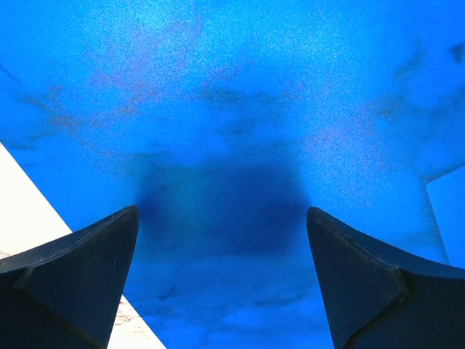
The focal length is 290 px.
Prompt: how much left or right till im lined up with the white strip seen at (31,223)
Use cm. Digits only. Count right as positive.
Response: -11

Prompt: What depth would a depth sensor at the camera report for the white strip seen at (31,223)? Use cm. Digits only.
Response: 16

